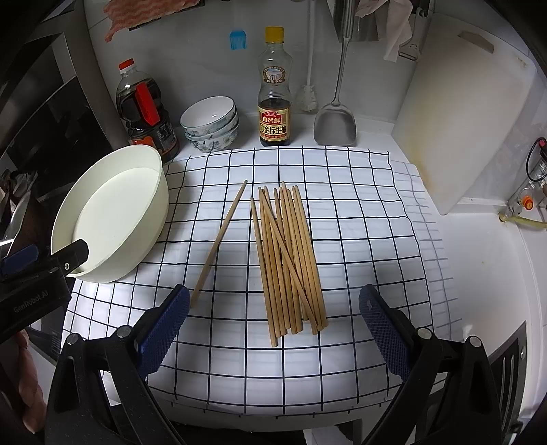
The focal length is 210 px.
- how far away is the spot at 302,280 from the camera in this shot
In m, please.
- Its depth is about 0.282 m.
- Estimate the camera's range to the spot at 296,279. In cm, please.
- Its depth is about 27.7 cm.
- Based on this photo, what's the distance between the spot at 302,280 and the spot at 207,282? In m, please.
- Somewhere around 0.134 m.
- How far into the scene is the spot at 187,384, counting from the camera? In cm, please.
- Looks like 20.6 cm.
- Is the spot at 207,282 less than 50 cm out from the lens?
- yes
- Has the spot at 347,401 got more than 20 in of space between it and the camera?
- no
